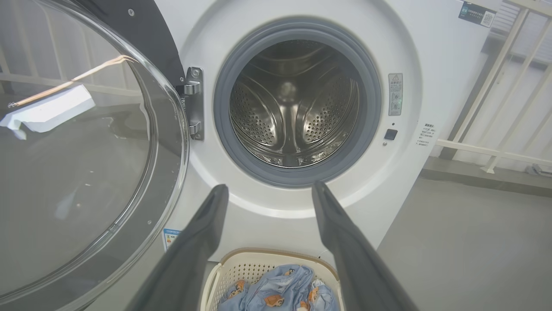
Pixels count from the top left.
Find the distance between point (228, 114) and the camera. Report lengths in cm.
39.6 cm
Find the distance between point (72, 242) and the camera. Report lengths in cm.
24.0 cm
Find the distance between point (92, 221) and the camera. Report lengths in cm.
25.8 cm
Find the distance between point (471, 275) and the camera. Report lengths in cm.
65.9 cm
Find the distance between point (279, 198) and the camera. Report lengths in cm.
49.6 cm
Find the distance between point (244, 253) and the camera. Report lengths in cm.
49.6 cm
